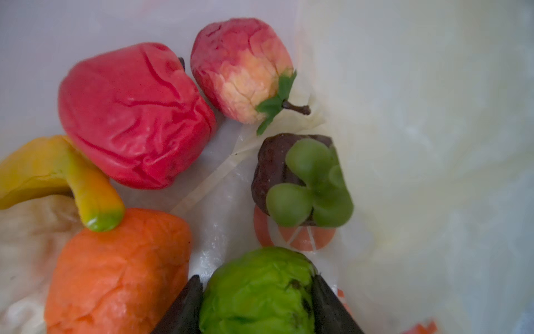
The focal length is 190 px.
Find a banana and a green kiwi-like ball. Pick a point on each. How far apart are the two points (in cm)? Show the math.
Banana: pixel (57, 170), depth ≈ 9.9 cm
Green kiwi-like ball: pixel (257, 292), depth ≈ 6.7 cm
Difference across the image ≈ 11.4 cm
Depth difference = 9.9 - 6.7 = 3.2 cm
Total distance = sqrt(difference across the image^2 + depth difference^2) = sqrt(11.4^2 + 3.2^2) = 11.8 cm
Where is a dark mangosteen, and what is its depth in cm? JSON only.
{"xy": [274, 167], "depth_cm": 9.6}
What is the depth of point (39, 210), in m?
0.102
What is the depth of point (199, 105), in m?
0.094
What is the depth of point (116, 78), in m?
0.081
